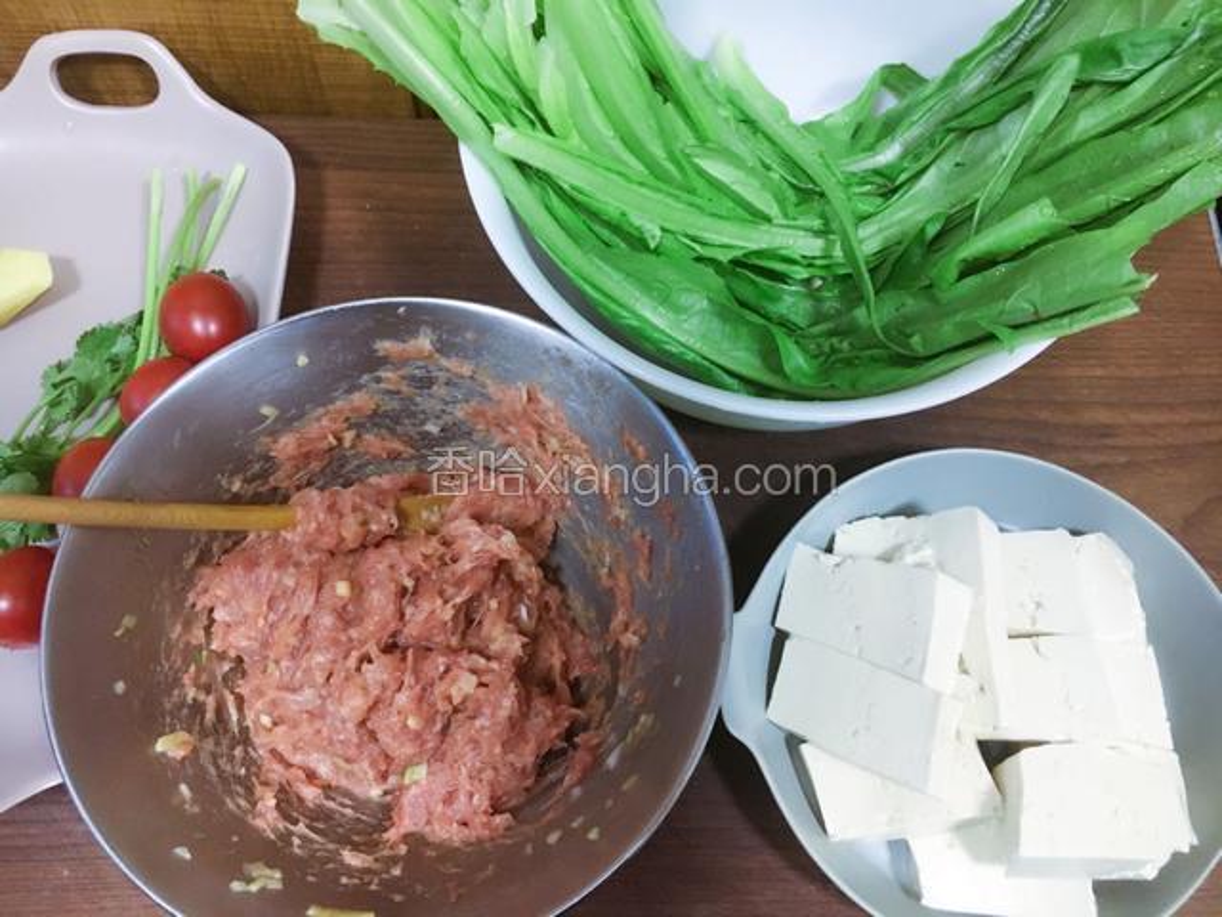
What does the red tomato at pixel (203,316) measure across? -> 0.03 m
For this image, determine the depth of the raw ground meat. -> 0.43 m
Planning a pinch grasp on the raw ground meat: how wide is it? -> 0.13 m
